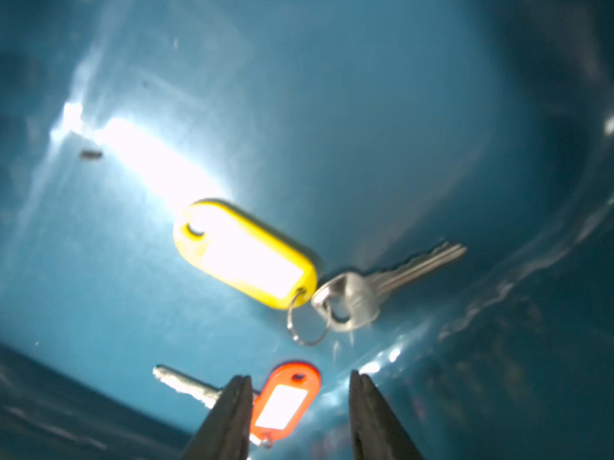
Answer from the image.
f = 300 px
Suppose the wrist-camera picture is spun 180 degrees. Of the orange-red tag @ (291, 389) or the yellow tag @ (218, 239), which ends up closer to the image's top?
(A) the orange-red tag
(B) the yellow tag
A
If the photo is cropped starting at the lower edge, would the yellow tag @ (218, 239) be removed before the orange-red tag @ (291, 389)?
(A) no
(B) yes
A
